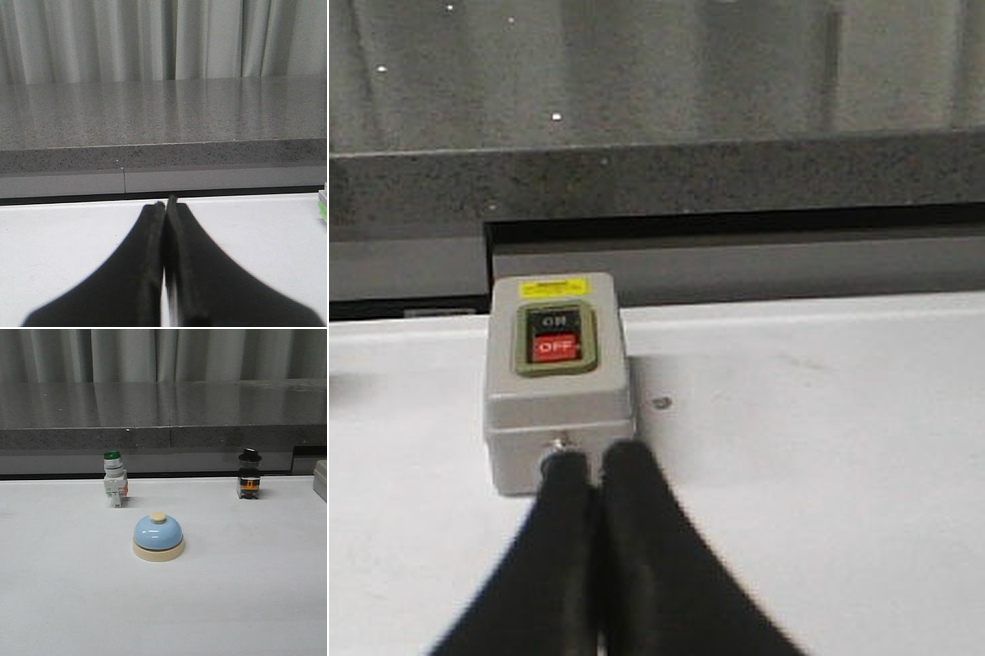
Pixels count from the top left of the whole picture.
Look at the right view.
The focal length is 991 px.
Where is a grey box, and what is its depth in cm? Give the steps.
Position in the image: (554, 402)
Edge pixels: (484, 389), (631, 373)
Size in the image = sqrt((631 - 484)^2 + (389 - 373)^2) = 148 px
Physical size ≈ 5.7 cm
Depth = focal length * physical size / size in the image = 991 * 5.7 / 148 = 38.2 cm
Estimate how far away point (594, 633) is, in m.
0.085
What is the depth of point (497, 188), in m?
0.497
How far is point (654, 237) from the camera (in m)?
0.535
